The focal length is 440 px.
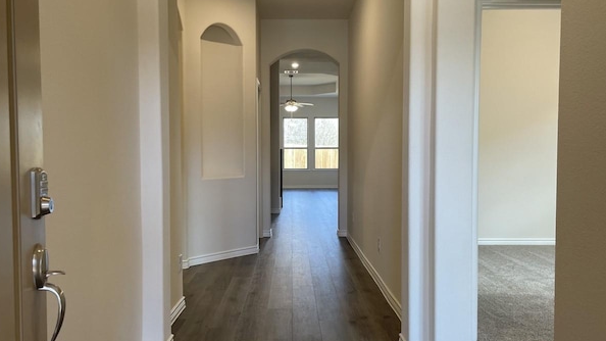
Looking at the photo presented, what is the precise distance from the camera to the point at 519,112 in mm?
5723

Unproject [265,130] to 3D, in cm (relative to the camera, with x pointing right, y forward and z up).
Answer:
(-55, 661, 60)

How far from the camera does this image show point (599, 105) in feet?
3.80

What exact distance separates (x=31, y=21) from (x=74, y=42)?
86cm

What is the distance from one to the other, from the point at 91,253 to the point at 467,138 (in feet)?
6.27

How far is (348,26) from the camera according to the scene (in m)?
6.38

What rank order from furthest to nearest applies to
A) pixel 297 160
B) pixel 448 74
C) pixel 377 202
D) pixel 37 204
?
pixel 297 160 > pixel 377 202 > pixel 448 74 > pixel 37 204

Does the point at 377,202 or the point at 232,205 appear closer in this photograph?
the point at 377,202

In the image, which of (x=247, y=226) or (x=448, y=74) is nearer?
(x=448, y=74)

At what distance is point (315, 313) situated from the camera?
3.44 m

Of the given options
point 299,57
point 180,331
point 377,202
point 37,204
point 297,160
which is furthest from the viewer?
point 297,160

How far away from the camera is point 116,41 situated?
2.10m

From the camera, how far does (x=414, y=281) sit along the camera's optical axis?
8.37 feet

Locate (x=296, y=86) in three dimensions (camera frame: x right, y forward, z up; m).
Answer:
(-0.21, 13.82, 2.61)

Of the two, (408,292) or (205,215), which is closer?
(408,292)

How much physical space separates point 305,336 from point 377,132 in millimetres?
1945

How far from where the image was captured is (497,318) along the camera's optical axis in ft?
10.7

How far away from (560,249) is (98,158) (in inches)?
68.0

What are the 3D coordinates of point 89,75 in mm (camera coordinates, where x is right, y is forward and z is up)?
(-849, 1751, 379)

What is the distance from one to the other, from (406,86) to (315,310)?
6.25ft

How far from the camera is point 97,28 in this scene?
1.85 m

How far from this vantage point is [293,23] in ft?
21.2

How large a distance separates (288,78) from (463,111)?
10198 mm
